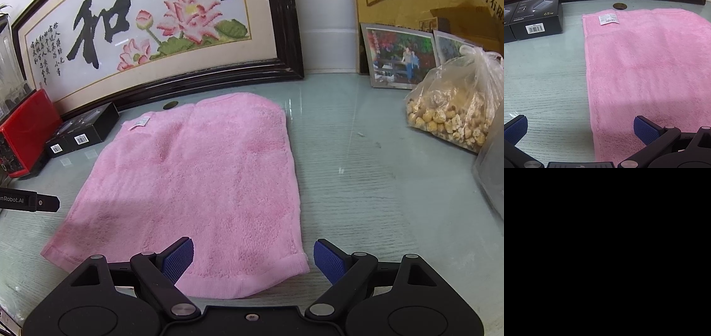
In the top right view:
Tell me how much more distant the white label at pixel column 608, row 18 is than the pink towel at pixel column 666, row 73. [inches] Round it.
3 inches
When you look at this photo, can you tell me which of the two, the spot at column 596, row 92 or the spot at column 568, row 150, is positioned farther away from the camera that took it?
the spot at column 596, row 92
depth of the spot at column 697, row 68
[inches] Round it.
11 inches
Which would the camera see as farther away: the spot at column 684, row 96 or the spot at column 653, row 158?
the spot at column 684, row 96
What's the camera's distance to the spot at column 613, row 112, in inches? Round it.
9 inches
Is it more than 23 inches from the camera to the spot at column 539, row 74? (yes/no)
no
